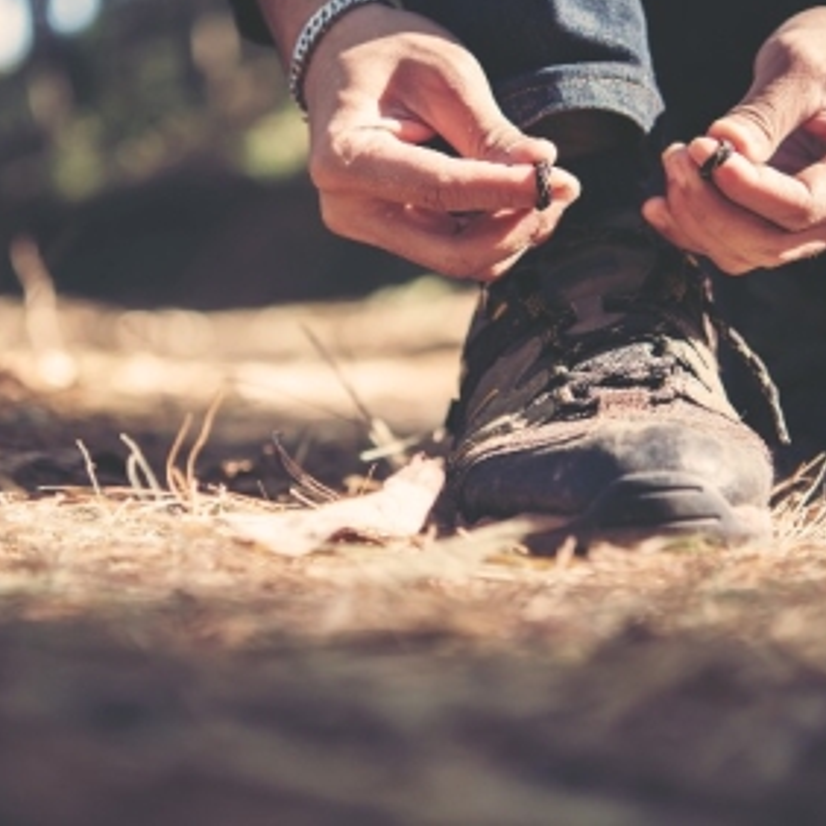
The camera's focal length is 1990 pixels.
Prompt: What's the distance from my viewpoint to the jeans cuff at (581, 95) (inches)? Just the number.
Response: 29.8

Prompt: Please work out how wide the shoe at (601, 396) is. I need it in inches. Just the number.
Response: 4.7

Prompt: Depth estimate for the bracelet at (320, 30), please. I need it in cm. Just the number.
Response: 76.7

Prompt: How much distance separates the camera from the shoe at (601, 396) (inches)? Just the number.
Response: 28.2

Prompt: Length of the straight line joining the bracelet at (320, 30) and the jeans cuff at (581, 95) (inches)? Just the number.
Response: 4.1

